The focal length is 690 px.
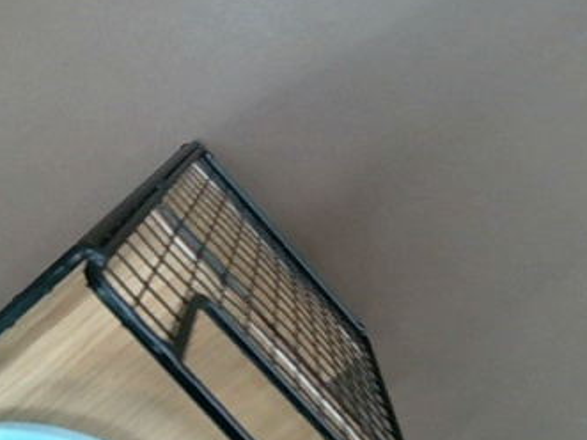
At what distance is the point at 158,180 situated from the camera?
0.271 metres

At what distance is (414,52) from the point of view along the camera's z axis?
1.263 ft

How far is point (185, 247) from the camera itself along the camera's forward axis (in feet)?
0.786

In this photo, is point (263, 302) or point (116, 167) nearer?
point (263, 302)

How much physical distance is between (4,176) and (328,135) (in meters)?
0.192

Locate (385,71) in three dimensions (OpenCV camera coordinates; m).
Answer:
(0.050, -0.081, 0.387)

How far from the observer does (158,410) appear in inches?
10.12

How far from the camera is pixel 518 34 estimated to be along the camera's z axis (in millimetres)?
385

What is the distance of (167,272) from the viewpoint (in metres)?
0.205

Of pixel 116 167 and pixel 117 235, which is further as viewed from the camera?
pixel 116 167

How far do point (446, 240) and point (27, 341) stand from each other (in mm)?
250

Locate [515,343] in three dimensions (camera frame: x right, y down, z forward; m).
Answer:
(0.131, 0.074, 0.426)

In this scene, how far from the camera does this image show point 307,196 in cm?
40.1

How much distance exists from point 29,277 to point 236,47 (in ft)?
0.610

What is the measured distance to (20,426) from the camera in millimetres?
243

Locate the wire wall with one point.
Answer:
[265, 304]

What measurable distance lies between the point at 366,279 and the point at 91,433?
20.3 centimetres

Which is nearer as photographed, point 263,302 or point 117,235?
point 117,235
